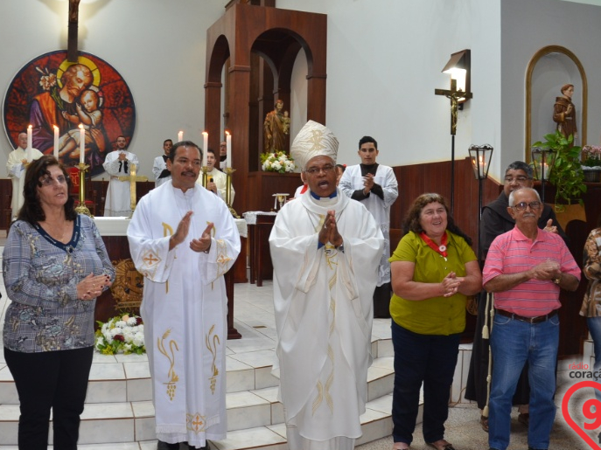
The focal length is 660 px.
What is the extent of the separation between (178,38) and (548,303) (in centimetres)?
1133

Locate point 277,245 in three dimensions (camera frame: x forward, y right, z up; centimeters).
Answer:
(357, -12, -11)

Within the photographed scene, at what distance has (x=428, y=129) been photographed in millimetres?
7351

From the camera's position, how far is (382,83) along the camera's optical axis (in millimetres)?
8225

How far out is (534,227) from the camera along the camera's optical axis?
151 inches

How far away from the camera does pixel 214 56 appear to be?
34.6ft

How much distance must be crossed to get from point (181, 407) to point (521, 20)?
16.0ft

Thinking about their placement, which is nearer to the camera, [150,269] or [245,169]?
[150,269]

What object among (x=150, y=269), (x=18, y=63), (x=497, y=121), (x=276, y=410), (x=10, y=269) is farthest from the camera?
(x=18, y=63)

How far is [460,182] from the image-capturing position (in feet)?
22.3

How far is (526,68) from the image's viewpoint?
20.9 ft

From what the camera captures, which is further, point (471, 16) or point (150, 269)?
point (471, 16)

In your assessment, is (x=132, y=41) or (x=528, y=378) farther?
(x=132, y=41)

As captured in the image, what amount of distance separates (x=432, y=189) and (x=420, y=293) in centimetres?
375

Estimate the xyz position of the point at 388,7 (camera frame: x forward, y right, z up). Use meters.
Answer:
(8.06, 1.07, 2.65)

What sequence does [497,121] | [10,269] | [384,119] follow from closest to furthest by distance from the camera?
[10,269] < [497,121] < [384,119]

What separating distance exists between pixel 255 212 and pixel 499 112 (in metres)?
3.31

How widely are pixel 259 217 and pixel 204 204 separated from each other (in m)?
5.03

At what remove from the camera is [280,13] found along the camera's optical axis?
944cm

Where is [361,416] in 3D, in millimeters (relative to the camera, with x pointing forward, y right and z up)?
(4376, 400, -1258)

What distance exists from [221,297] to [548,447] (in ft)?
7.05

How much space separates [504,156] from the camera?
6303 mm

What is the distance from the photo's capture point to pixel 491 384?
4.15 metres
